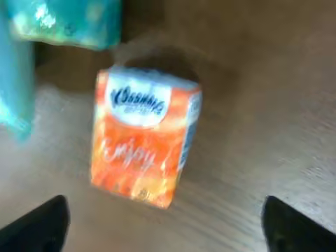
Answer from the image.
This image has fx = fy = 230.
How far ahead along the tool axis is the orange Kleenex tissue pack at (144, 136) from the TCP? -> Roughly 1.4 inches ahead of the tips.
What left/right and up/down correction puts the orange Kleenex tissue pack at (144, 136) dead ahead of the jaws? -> Shift it 0.4 inches to the left and 0.6 inches up.
